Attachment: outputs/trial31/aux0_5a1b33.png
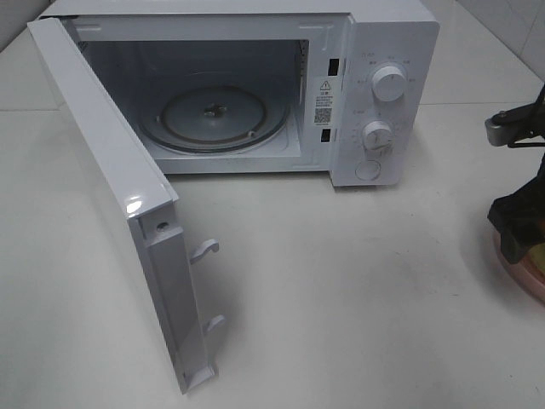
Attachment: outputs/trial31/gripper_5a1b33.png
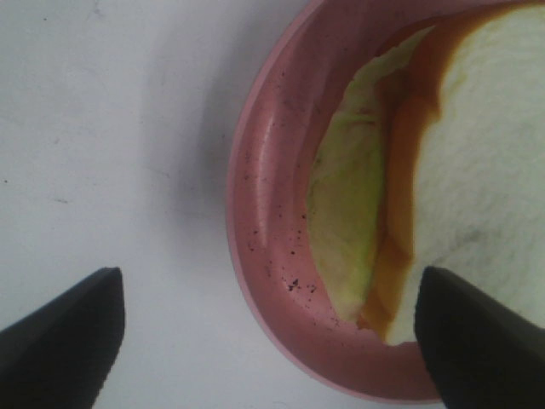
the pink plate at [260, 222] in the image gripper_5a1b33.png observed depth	197mm.
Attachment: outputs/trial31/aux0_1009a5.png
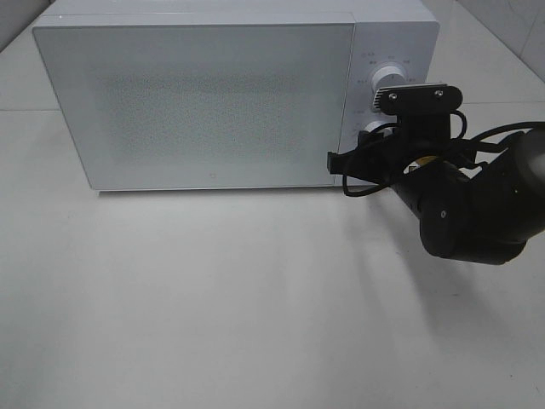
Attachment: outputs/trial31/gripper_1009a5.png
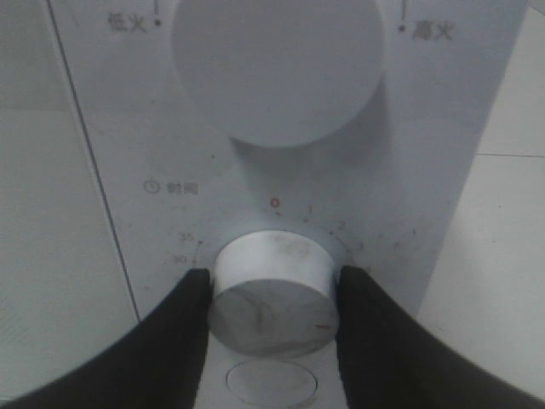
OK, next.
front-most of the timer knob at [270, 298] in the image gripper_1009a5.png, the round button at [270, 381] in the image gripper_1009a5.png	The timer knob.
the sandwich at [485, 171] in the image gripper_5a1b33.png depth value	162mm.
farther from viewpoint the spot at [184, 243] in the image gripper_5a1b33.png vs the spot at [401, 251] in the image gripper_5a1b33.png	The spot at [184, 243] in the image gripper_5a1b33.png.
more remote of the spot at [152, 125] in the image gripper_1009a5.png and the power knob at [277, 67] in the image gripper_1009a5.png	The spot at [152, 125] in the image gripper_1009a5.png.
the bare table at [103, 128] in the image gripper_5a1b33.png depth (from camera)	183mm.
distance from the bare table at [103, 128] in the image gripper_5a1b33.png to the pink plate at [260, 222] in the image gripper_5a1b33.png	80mm.
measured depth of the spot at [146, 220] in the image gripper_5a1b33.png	197mm.
